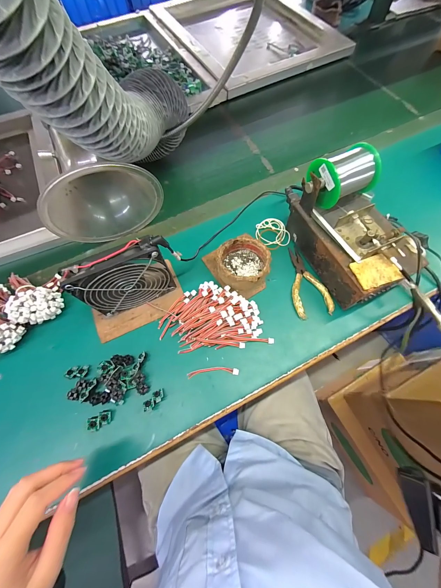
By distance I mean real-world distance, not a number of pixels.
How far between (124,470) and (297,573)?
0.21 m

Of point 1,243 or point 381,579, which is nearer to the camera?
point 381,579

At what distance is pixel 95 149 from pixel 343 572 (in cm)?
50.1

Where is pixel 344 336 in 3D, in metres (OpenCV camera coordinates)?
(0.190, 0.064, 0.357)

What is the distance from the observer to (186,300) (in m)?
0.38

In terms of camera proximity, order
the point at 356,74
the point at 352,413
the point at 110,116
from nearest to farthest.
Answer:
the point at 110,116 → the point at 356,74 → the point at 352,413

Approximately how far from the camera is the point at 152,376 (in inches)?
13.59

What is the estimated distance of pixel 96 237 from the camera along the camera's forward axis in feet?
1.37

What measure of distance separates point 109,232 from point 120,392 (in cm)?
27.0

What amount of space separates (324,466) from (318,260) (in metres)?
0.40

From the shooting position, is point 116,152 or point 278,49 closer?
point 116,152

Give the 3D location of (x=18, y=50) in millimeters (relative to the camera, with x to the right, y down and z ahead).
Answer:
(-149, -180, 170)

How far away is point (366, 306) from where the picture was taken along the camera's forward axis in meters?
0.39

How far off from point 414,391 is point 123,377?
607 millimetres

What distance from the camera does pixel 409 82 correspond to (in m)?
0.75

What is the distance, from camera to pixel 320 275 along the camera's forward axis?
384 mm

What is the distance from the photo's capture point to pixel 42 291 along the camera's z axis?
36.0cm

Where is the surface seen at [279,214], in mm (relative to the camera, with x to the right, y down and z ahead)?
(113, -155, 449)

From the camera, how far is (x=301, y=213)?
0.37 m

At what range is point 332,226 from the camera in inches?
13.66

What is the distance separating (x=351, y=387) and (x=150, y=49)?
123.8cm

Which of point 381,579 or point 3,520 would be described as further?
point 381,579

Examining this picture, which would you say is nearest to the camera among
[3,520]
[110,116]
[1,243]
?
[3,520]
